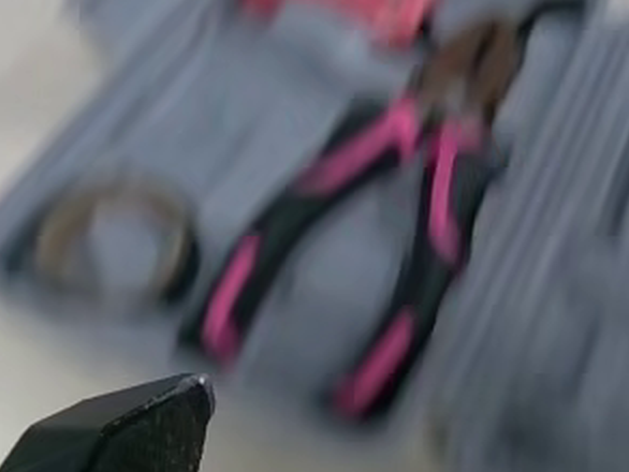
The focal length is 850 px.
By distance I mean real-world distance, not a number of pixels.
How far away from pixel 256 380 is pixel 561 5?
17.1 cm

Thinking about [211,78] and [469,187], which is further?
[211,78]

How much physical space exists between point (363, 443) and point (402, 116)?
10.0 centimetres

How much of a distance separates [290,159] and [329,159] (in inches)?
0.49

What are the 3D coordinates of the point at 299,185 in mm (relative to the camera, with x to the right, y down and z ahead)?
(-3, -13, 237)

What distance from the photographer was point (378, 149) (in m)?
0.243

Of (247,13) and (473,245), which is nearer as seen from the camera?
(473,245)

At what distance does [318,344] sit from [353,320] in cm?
1.1

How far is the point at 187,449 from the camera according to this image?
0.095 meters

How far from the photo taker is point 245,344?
0.700ft

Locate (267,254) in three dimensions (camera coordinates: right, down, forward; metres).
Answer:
(-0.012, 0.005, 0.224)

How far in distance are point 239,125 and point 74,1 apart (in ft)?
0.189

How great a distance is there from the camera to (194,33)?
0.274 metres

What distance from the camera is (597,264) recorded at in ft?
0.751

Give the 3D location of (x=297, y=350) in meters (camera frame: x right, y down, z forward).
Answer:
(-0.004, 0.029, 0.212)

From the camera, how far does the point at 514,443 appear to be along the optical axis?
195mm

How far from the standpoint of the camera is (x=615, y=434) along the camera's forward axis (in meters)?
0.201

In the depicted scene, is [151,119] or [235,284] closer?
[235,284]

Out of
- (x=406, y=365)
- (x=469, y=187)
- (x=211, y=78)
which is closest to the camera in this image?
(x=406, y=365)

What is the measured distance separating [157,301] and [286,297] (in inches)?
1.27

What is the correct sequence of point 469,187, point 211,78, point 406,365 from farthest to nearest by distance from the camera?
point 211,78 > point 469,187 > point 406,365

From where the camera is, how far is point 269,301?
22.1 centimetres

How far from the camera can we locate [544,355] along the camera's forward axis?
0.695 feet
